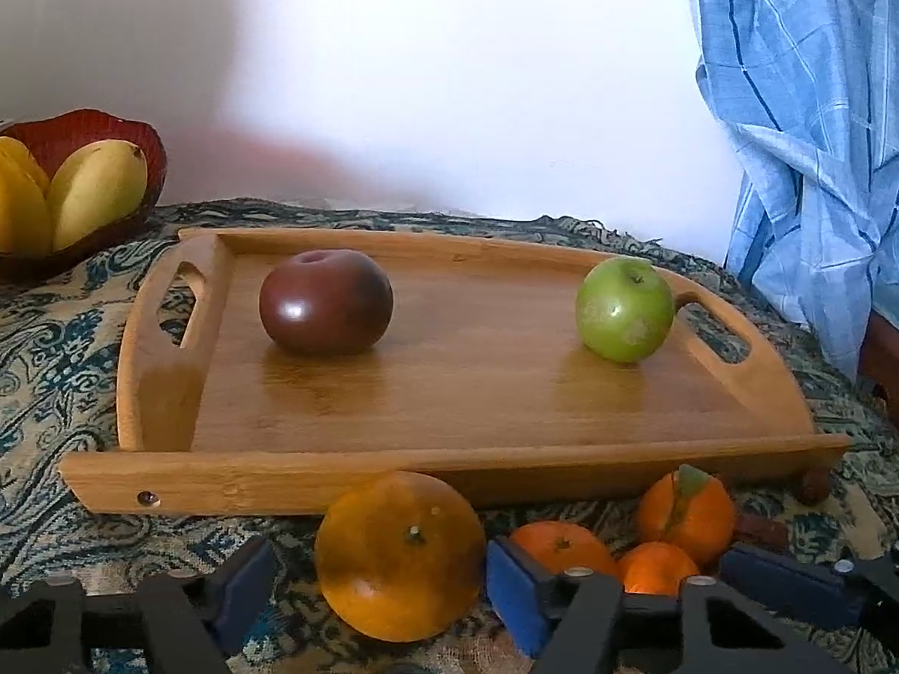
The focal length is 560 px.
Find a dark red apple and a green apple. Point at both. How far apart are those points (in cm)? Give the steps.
Dark red apple: pixel (325, 302), depth ≈ 25.6 cm
Green apple: pixel (625, 309), depth ≈ 27.8 cm
Offset across the image ≈ 15.7 cm
Depth offset = 27.8 - 25.6 = 2.2 cm
Total distance = √(offset across the image² + depth offset²) = √(15.7² + 2.2²) = 15.9 cm
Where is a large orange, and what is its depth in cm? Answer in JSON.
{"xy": [399, 557], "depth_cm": 15.2}
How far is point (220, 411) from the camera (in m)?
0.237
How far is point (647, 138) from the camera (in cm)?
63.5
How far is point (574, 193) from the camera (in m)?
0.680
